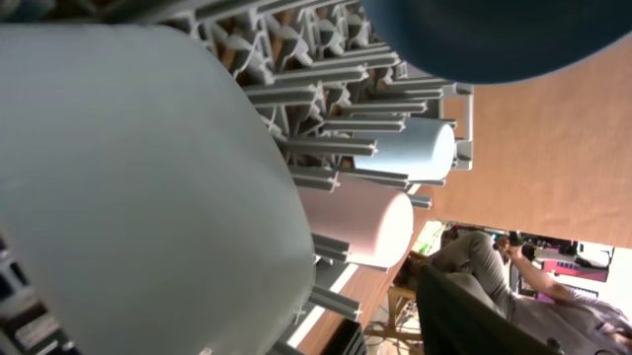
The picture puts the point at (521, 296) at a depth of 1682 mm.
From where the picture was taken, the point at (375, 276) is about 485 mm away.
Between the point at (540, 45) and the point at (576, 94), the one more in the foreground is the point at (540, 45).
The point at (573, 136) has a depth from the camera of 472 mm.
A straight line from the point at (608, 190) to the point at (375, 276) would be 377 mm long.
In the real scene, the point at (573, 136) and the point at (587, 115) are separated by 34 mm, point to point.
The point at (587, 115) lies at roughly 450 mm from the camera.
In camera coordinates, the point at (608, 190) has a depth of 481 mm.
